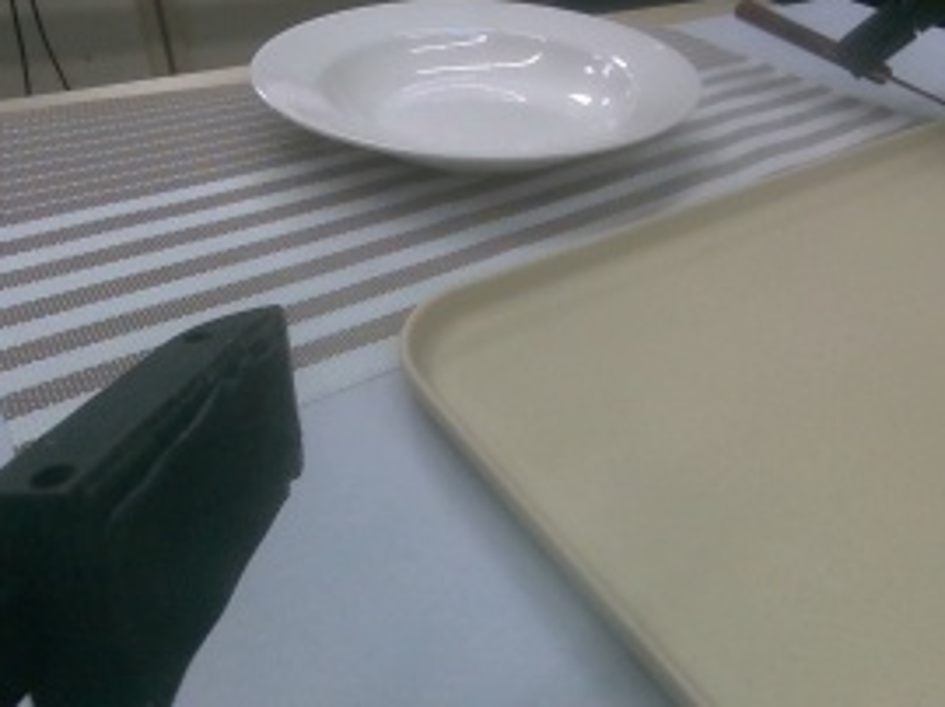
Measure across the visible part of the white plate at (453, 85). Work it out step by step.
Real size: about 20.4 cm
Opposite edges: (253, 85), (698, 85)
Size in the image = 698 - 253 = 445 px
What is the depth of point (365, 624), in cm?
16.8
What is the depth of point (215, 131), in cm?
36.8
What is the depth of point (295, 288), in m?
0.268
